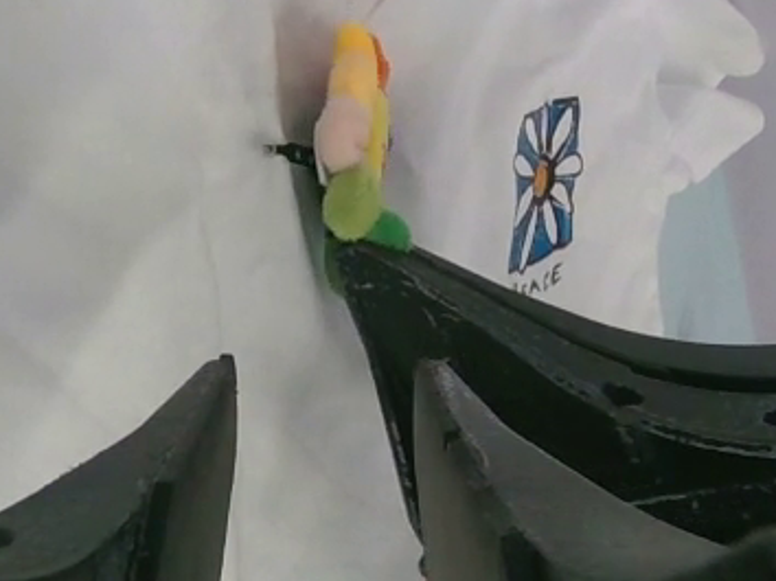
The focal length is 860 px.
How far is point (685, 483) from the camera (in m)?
0.181
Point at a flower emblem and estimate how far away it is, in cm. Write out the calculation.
Pixel: (546, 152)
Edges: (543, 256), (550, 101)
Apparent size = sqrt((550 - 543)^2 + (256 - 101)^2) = 155 px
True size ≈ 6.9 cm
Depth = focal length * true size / apparent size = 860 * 6.9 / 155 = 38.3 cm
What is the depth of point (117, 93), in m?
0.186
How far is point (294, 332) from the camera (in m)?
0.246
